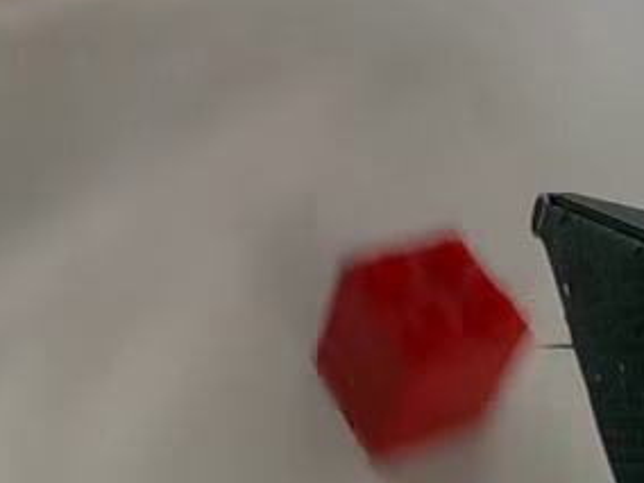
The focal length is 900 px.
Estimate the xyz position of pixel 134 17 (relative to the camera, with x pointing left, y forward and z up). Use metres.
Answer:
(0.070, 0.324, 0.084)

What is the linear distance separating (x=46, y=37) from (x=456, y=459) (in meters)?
0.199

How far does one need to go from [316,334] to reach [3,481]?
84 millimetres

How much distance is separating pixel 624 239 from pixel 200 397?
0.460 feet

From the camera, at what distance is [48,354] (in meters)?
0.213

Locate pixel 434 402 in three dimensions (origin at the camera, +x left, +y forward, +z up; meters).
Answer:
(-0.023, 0.199, -0.033)

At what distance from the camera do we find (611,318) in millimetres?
95

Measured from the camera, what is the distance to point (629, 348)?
91mm

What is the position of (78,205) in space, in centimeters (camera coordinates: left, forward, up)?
(6.9, 25.0, 1.0)

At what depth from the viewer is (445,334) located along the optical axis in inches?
7.45

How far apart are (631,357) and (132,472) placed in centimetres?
13.3

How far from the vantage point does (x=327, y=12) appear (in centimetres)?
34.7

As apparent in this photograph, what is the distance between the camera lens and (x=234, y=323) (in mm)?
232

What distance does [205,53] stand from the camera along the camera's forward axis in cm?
31.5

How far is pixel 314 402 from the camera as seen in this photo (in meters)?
0.220

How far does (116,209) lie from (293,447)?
8.6 cm

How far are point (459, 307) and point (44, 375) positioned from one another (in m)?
0.096

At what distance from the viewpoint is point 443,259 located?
0.206 metres
